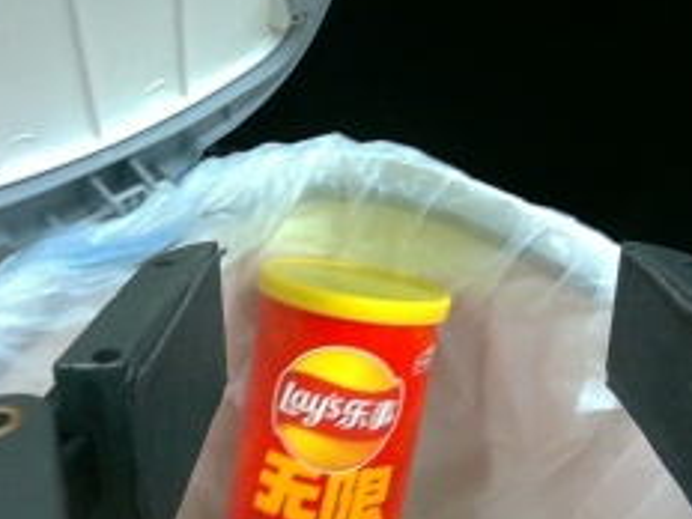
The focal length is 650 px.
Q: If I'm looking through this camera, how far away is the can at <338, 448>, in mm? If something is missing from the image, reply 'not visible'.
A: about 219 mm
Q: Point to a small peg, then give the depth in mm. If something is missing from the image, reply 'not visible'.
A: not visible
